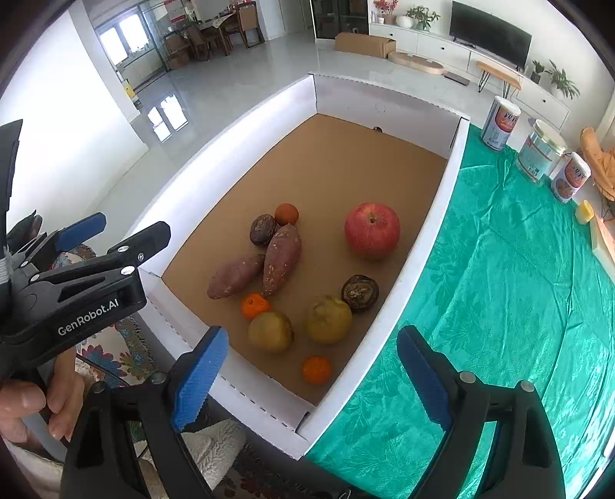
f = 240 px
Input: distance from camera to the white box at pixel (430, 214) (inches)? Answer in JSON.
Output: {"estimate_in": 7.9}
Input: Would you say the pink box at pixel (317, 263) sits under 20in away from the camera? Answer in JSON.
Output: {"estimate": null}
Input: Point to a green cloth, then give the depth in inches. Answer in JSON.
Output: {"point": [499, 288], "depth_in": 10.0}
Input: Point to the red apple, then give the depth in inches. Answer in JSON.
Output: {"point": [371, 230], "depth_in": 9.8}
